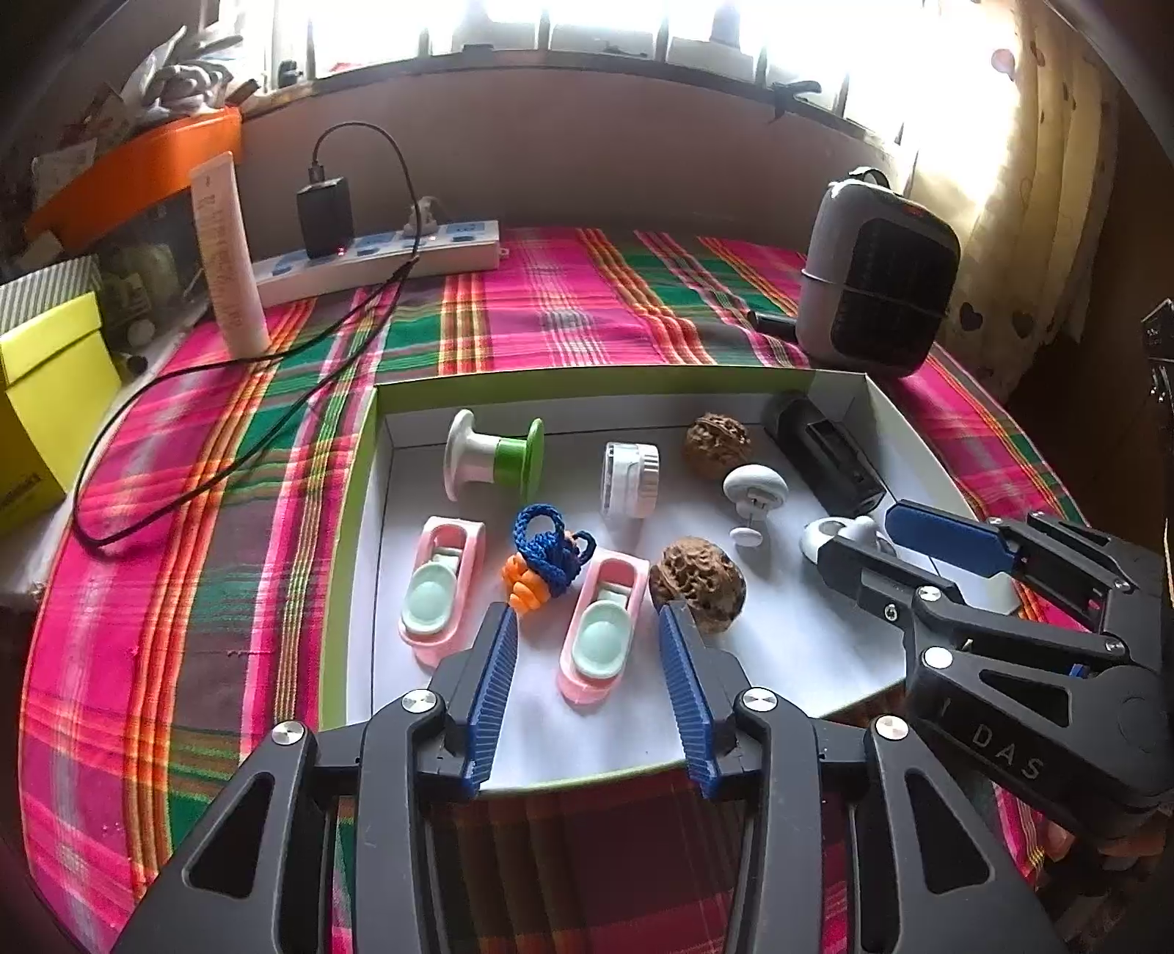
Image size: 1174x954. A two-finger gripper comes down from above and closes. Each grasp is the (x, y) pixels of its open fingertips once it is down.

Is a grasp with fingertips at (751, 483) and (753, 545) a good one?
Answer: Yes

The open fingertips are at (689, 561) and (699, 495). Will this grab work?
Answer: No

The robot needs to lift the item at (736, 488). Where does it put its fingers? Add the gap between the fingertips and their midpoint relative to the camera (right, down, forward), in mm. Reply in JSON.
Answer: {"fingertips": [[686, 497], [801, 526]], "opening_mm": 50, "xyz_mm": [63, 5, 173]}

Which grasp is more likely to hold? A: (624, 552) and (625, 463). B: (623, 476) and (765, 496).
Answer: A

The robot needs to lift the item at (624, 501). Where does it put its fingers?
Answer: [[572, 500], [674, 507]]

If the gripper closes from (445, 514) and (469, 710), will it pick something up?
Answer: Yes

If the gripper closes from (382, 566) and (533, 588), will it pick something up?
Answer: No

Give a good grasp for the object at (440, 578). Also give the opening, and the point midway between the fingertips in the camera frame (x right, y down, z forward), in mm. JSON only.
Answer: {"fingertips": [[444, 723], [458, 507]], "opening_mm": 80, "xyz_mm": [-44, 34, 139]}

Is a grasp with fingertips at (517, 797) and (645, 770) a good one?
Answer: No

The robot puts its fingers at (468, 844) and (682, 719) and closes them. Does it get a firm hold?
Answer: Yes

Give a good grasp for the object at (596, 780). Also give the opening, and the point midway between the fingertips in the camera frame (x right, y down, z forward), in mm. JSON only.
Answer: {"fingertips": [[575, 745], [591, 831]], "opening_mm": 25, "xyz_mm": [-1, 77, 102]}

